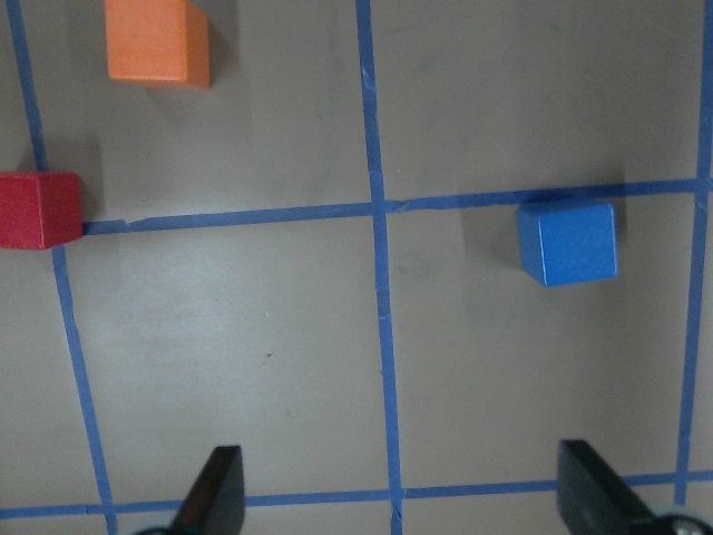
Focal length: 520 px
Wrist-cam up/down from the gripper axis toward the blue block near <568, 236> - up
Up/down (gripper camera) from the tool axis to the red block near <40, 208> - up
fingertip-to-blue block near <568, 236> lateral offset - right: 124 mm
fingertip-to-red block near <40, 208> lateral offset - left: 221 mm
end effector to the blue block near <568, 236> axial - 184 mm
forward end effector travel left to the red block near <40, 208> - 188 mm
